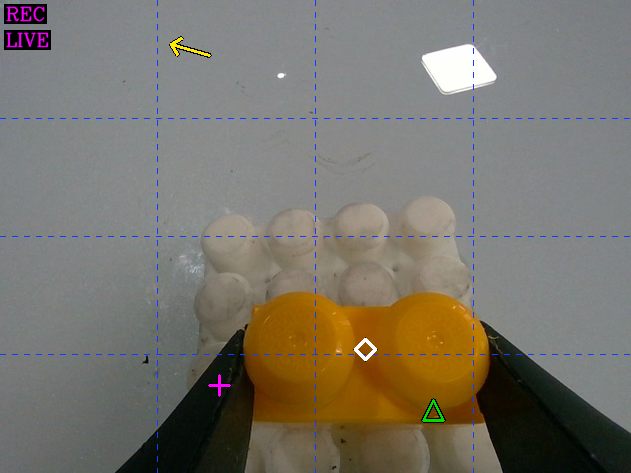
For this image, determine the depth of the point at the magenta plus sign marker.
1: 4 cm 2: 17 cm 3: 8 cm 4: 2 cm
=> 3
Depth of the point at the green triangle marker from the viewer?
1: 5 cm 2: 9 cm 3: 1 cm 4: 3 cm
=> 2
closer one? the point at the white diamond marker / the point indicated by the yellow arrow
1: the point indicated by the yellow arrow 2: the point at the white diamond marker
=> 2
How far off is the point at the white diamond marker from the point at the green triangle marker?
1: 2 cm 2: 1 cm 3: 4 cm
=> 1
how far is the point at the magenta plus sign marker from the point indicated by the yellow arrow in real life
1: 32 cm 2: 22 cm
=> 1
